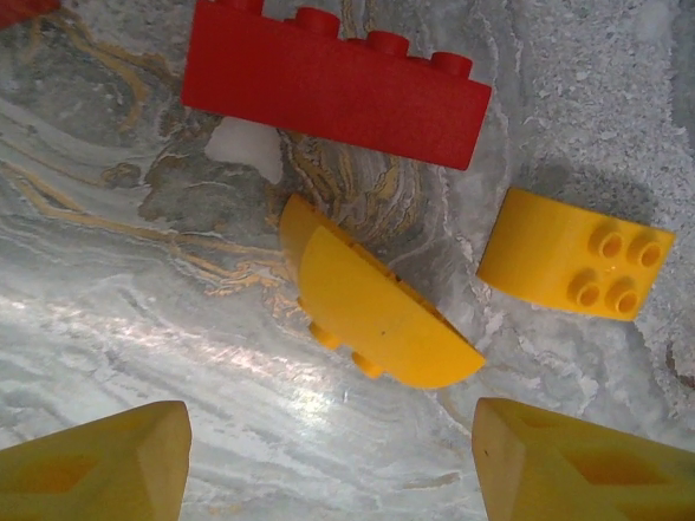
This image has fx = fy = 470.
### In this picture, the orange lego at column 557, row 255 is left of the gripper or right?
Right

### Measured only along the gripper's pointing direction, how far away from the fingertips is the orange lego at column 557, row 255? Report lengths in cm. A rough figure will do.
6 cm

